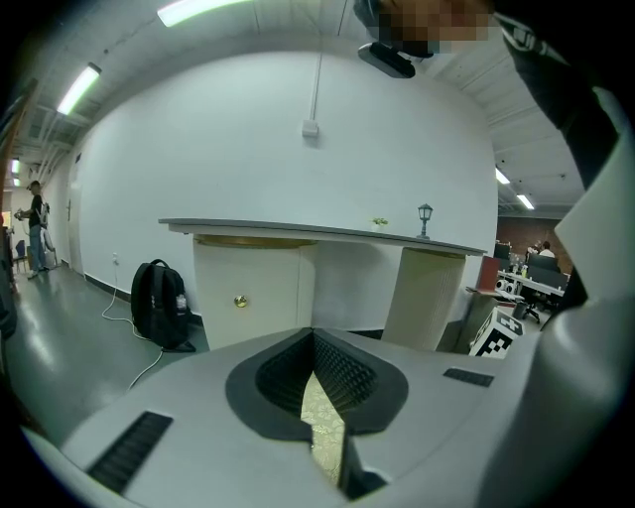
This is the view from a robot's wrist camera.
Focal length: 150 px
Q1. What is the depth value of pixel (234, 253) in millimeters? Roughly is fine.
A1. 287

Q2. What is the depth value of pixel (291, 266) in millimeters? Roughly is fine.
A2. 343

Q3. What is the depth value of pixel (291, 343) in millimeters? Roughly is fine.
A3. 83

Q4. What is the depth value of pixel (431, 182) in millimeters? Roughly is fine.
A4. 838

